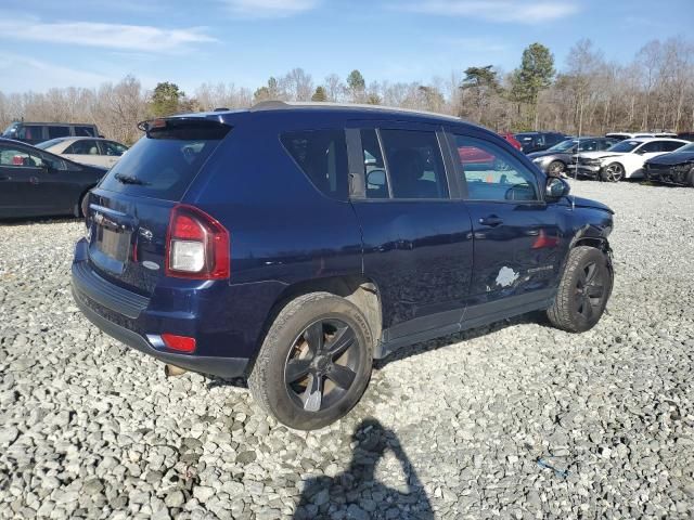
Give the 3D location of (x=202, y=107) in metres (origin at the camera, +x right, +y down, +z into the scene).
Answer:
(-11.32, -11.91, 42.25)

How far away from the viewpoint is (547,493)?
108 inches

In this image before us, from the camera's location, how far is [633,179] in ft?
69.3

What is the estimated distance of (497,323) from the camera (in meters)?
5.11

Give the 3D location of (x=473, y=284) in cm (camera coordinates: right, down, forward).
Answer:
(89, 17, 381)

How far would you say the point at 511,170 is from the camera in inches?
168

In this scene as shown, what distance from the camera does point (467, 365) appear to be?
416cm

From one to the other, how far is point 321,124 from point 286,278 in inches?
39.6

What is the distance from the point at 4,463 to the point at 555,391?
3393 millimetres

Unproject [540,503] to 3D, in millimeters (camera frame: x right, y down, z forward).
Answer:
(959, 1206, 2676)

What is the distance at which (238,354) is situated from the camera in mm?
2859

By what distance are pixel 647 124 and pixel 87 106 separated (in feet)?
168

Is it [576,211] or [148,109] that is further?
[148,109]

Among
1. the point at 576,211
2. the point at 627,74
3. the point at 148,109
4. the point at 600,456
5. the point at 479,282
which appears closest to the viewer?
the point at 600,456

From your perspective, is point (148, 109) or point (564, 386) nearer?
point (564, 386)

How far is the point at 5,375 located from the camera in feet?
12.1

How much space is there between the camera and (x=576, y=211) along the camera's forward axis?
183 inches

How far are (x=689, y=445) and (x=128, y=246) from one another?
3420 mm

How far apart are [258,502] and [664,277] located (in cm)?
613

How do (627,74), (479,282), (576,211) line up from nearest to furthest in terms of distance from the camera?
(479,282), (576,211), (627,74)

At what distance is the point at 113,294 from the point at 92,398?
0.86 metres

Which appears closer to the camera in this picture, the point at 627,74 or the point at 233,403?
the point at 233,403

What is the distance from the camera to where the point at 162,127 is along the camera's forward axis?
11.1ft
